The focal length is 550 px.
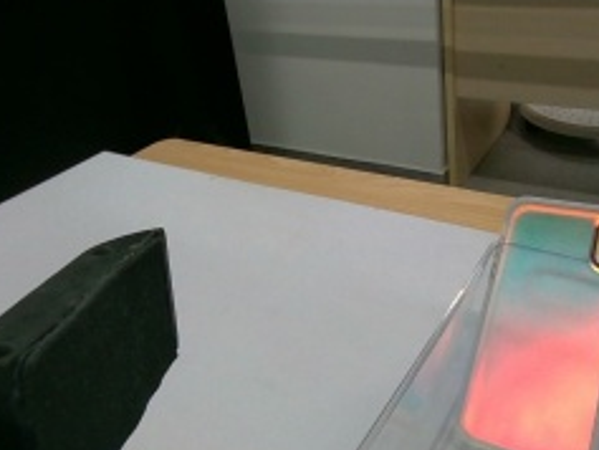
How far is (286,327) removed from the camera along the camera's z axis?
40.1 cm

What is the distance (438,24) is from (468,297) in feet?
4.209

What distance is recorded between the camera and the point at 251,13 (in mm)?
1743

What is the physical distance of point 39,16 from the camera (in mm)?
1403

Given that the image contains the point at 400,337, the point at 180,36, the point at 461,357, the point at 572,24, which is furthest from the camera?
the point at 180,36

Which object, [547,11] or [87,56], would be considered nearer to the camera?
[547,11]

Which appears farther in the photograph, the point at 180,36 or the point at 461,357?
the point at 180,36

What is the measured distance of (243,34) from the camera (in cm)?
180.4

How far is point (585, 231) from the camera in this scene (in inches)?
11.60

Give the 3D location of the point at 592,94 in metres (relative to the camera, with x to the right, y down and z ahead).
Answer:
(0.739, -0.329, 1.287)

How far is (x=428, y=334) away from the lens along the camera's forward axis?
36.9 cm

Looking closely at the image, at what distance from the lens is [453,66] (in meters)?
1.474

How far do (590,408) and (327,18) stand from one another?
1.506 metres

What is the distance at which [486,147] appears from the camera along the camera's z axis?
1.838 meters

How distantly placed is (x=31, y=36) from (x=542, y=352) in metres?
1.448

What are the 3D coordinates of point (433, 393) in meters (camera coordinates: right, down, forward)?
(0.069, 0.087, 0.277)

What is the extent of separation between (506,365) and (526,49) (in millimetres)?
1255

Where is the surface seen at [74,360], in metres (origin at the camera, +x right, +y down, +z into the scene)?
(-0.027, 0.016, 0.071)

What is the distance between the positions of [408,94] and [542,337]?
1377mm

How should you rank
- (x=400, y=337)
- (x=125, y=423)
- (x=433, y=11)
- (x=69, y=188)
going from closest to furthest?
1. (x=125, y=423)
2. (x=400, y=337)
3. (x=69, y=188)
4. (x=433, y=11)

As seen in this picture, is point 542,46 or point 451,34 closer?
point 542,46

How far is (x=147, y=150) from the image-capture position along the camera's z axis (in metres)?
0.784

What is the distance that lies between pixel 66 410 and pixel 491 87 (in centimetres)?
153.0
